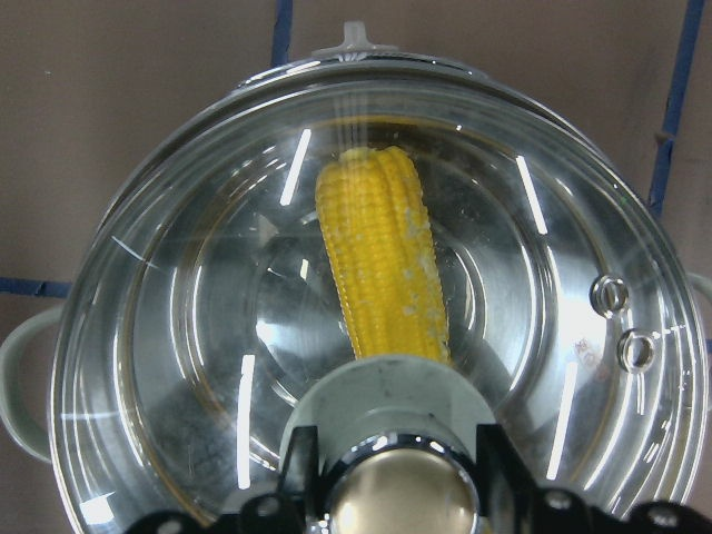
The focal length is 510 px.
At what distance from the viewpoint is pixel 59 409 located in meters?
0.187

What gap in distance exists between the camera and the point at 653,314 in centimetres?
20.0

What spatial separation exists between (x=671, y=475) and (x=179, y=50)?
32.3cm

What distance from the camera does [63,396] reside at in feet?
0.614

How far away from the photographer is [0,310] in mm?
321

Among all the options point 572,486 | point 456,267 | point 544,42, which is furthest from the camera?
point 544,42

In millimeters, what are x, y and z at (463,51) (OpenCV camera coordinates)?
(59, -125, 303)

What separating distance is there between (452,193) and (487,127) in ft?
0.209

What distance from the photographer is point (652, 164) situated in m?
0.319

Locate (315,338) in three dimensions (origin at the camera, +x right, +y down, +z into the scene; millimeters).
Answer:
(-27, 43, 291)

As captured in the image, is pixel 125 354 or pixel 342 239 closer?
pixel 125 354

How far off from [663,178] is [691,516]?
272 millimetres

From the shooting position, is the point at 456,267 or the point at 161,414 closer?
the point at 161,414

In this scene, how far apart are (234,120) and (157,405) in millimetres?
123

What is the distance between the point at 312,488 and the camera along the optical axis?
0.133m

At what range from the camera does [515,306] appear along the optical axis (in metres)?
0.277

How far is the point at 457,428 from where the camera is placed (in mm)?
156
